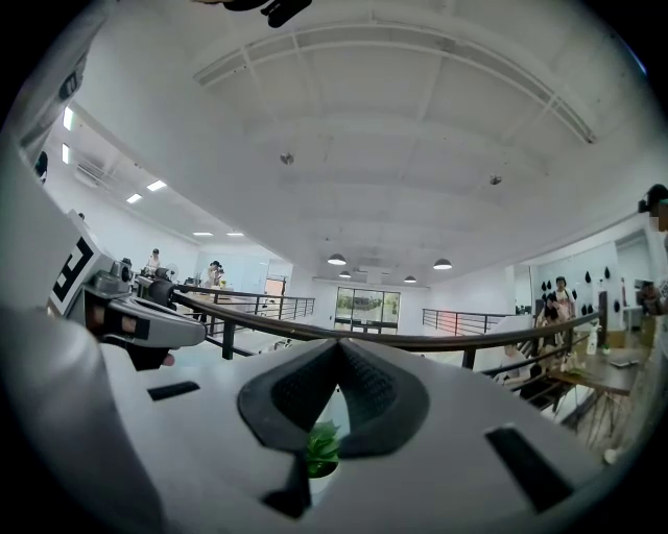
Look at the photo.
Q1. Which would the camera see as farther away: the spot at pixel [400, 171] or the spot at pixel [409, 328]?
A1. I'd go with the spot at pixel [409, 328].

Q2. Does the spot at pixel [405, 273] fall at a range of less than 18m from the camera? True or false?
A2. True

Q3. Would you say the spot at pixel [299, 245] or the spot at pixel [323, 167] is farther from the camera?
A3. The spot at pixel [299, 245] sits farther back.

